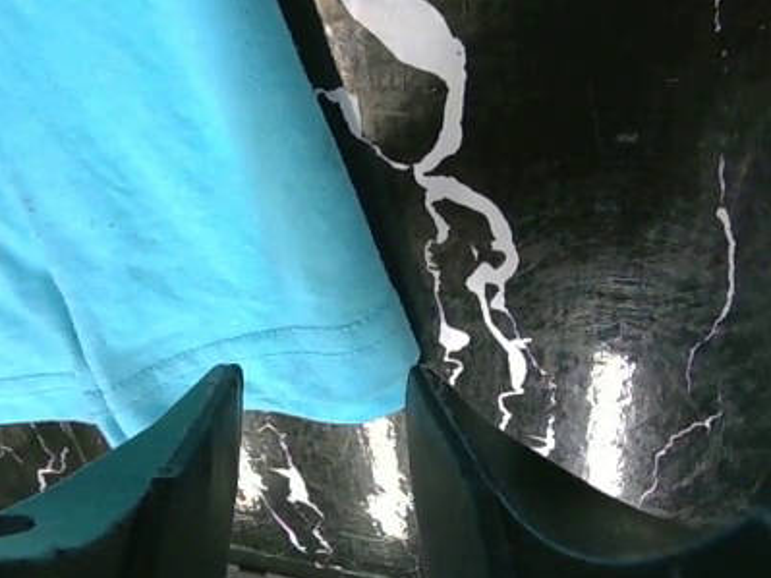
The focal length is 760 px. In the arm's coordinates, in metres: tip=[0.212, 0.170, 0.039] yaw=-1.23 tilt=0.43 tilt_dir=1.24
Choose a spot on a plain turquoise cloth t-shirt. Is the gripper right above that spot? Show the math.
Plain turquoise cloth t-shirt: pixel (24, 171)
Spot straight below the gripper: (353, 323)
Error right in the image ≈ -0.085 m
Error up in the image ≈ 0.022 m
Image right, in the arm's axes = (cos(yaw), sin(yaw)) = (cos(-1.23), sin(-1.23)) = (0.334, -0.942)
Image up, in the arm's axes = (-sin(yaw), cos(yaw)) = (0.942, 0.334)
Move = error right × image right + error up × image up = -0.085 × (0.334, -0.942) + 0.022 × (0.942, 0.334) = (-0.008, 0.087) m
Goal = tip + move = (0.212, 0.170) + (-0.008, 0.087) = (0.204, 0.257) m
Distance to move = √((-0.008)² + 0.087²) = 0.087 m
Lined up (within 0.02 m)? 0.087 ≥ 0.02, so no
